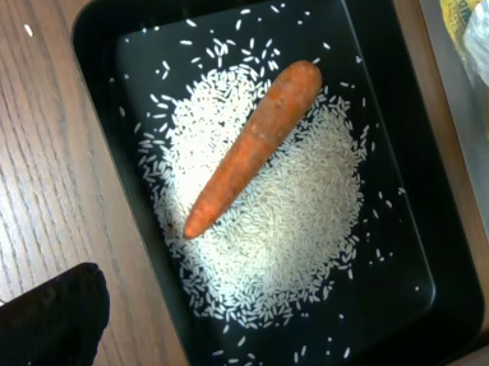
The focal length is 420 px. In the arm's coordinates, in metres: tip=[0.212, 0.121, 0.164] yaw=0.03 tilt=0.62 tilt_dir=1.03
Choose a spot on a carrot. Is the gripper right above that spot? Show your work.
Carrot: at (285, 105)
Where the gripper would land: (201, 209)
Gap right in the picture ≈ 0.047 m
Gap up in the picture ≈ 0.062 m
Picture right, in the arm's axes = (cos(yaw), sin(yaw)) = (cos(0.03), sin(0.03)) = (1.000, 0.030)
Picture up, in the arm's axes = (-sin(yaw), cos(yaw)) = (-0.030, 1.000)
Move = gap right · picture right + gap up · picture up = 0.047 · (1.000, 0.030) + 0.062 · (-0.030, 1.000) = (0.045, 0.063) m
Goal = tip + move = (0.212, 0.121) + (0.045, 0.063) = (0.257, 0.184) m
Length of the move = √(0.045² + 0.063²) = 0.077 m
Lined up (within 0.02 m)? 0.077 ≥ 0.02, so no
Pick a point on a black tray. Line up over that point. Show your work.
Black tray: at (409, 301)
Where the gripper would land: (201, 209)
Gap right in the picture ≈ 0.154 m
Gap up in the picture ≈ -0.075 m
Picture right, in the arm's axes = (cos(yaw), sin(yaw)) = (cos(0.03), sin(0.03)) = (1.000, 0.030)
Picture up, in the arm's axes = (-sin(yaw), cos(yaw)) = (-0.030, 1.000)
Move = gap right · picture right + gap up · picture up = 0.154 · (1.000, 0.030) + (-0.075) · (-0.030, 1.000) = (0.156, -0.070) m
Goal = tip + move = (0.212, 0.121) + (0.156, -0.070) = (0.368, 0.051) m
Length of the move = √(0.156² + (-0.070)²) = 0.171 m
Lined up before the move (within 0.02 m)? 0.171 ≥ 0.02, so no
